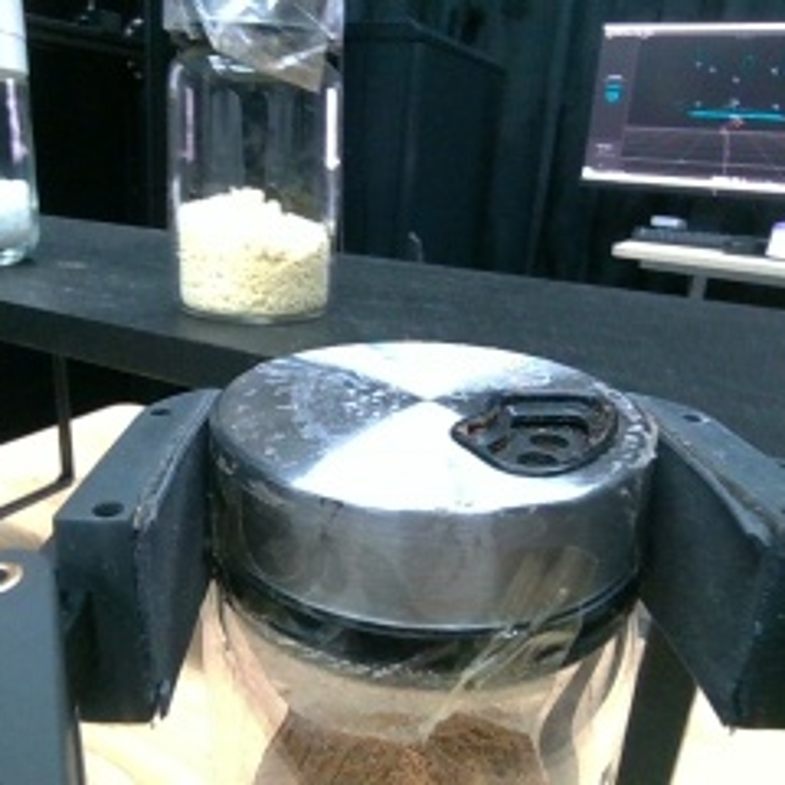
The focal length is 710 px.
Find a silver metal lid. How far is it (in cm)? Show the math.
Pixel: (430, 472)
Opposite edges: (217, 487), (645, 487)
Size in the image = 645 - 217 = 428 px
Actual size ≈ 4.3 cm
Distance = focal length · actual size / size in the image = 710 · 4.3 / 428 = 7.1 cm
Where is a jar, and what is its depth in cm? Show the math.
Pixel: (253, 122)
Opposite edges: (171, 181), (338, 181)
Size in the image = 338 - 171 = 167 px
Actual size ≈ 5.5 cm
Distance = focal length · actual size / size in the image = 710 · 5.5 / 167 = 23.4 cm
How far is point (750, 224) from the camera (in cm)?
168.4
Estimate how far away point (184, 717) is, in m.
0.353
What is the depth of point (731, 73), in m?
1.545
